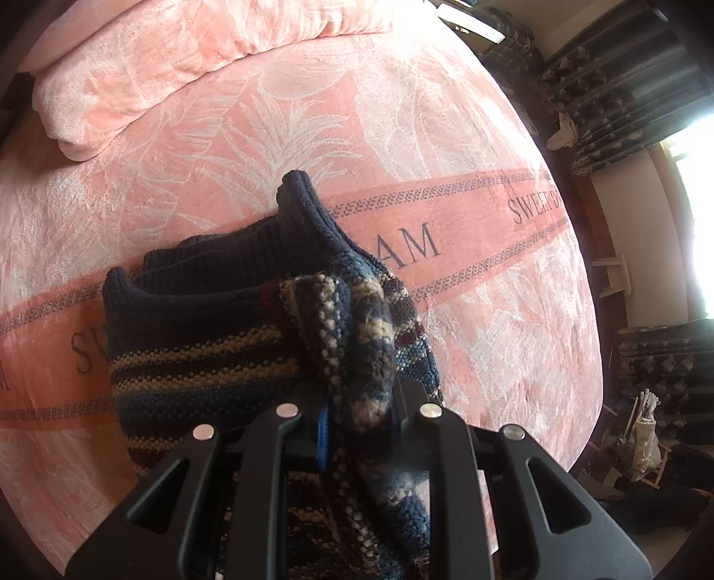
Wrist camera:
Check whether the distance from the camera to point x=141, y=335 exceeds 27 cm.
no
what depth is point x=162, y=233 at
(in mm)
I'd say 207 mm.
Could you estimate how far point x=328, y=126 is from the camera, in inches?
I'd say 11.0 in.
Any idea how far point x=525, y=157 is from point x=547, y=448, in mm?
560 mm or so.
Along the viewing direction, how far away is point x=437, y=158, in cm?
It's 33.3 cm away.
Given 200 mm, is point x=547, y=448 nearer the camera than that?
no
